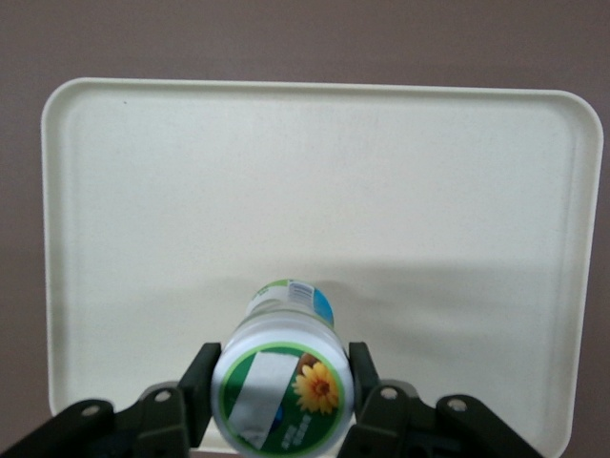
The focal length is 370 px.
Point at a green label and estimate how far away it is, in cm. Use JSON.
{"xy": [306, 419], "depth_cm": 13.3}
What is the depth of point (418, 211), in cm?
26.2
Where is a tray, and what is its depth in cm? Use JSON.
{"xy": [435, 207], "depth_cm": 26.1}
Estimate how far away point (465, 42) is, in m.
0.252
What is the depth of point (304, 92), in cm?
25.9
